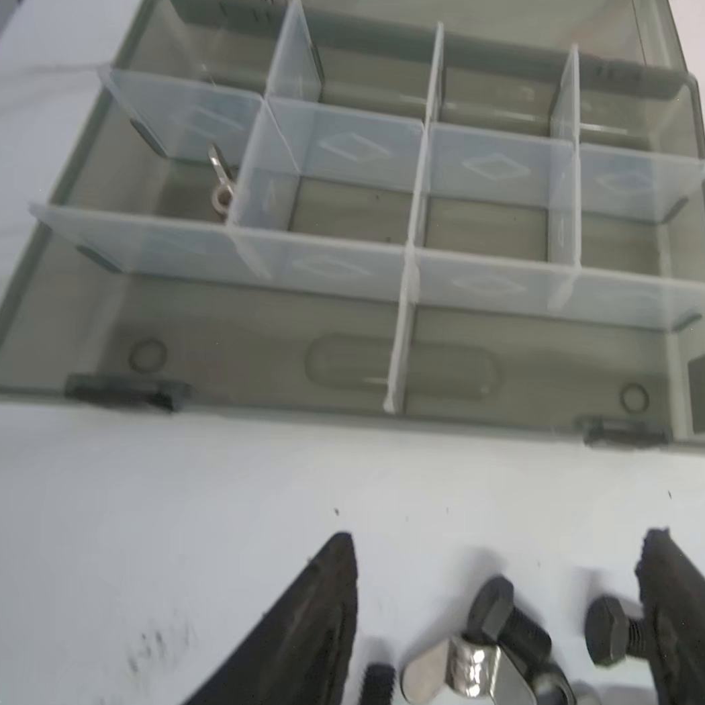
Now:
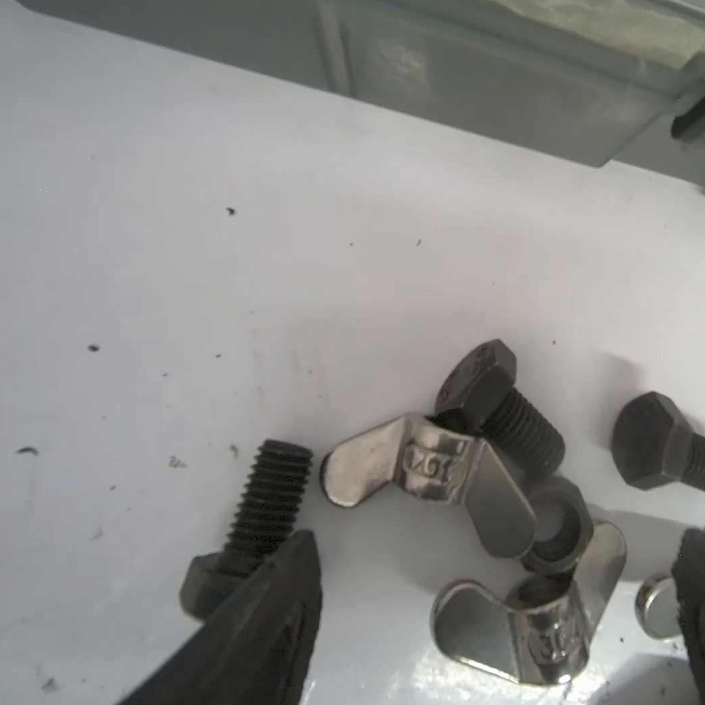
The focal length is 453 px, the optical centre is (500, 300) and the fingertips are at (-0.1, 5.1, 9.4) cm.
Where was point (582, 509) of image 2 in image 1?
[567, 689]
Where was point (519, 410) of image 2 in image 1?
[518, 624]
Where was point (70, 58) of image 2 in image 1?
[247, 443]
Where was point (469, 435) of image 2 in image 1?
[489, 645]
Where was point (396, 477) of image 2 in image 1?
[447, 680]
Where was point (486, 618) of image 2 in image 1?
out of view
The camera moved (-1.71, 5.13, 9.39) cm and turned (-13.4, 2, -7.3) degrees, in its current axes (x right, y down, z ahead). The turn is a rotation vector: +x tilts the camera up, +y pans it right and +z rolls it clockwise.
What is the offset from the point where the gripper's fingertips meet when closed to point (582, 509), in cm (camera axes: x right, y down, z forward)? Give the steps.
In image 1: (567, 689)
Lens distortion: small
Without the rotation = (567, 689) rotated by (13.4, -2, 7.3) degrees = (506, 536)
Parallax in x = 506 − 582 = -76 px
Pixels from centre = 506 − 500 = 6 px
Depth = (focal length × move right − pixels from centre × move ahead) ÷ parallax = (453 × (-1.71) − 6 × 9.39) ÷ (-76) = (-774.63 − 56.34) ÷ (-76) = -830.97 ÷ (-76) = 10.9 cm
Right of the camera ≈ 2.0 cm
Down from the camera ≈ 4.7 cm
Offset = (right, down, depth) − fingertips = (2.0, 4.7, 10.9) − (-0.1, 5.1, 9.4) = (2.1, -0.4, 1.5) cm
Between the fingers? maybe
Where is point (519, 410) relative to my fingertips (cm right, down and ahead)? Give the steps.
In image 1: (518, 624)
Lens distortion: small, but non-square pixels can throw off triangulation
Depth ≈ 11.4 cm
Right of the camera ≈ 0.5 cm
Down from the camera ≈ 2.6 cm
Offset = (right, down, depth) − fingertips = (0.5, 2.6, 11.4) − (-0.1, 5.1, 9.4) = (0.6, -2.5, 2.0) cm
Between the fingers? no
